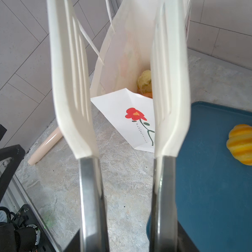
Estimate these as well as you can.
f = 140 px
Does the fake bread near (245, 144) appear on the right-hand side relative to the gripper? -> Yes.
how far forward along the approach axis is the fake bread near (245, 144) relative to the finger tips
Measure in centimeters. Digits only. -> 20.6
